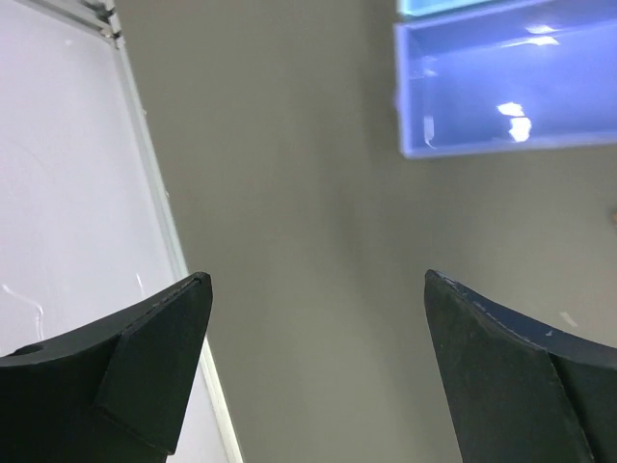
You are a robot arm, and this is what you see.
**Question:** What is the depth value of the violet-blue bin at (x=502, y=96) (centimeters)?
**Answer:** Around 26.3 cm.

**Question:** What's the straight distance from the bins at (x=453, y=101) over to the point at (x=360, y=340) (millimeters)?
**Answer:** I get 204 mm.

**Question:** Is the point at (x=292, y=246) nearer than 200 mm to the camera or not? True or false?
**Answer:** False.

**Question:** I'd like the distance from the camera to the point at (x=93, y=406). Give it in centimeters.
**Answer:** Its depth is about 7.3 cm.

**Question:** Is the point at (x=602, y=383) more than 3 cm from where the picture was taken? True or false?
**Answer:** True.

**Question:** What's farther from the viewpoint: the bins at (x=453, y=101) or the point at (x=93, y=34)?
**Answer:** The point at (x=93, y=34) lies farther out.

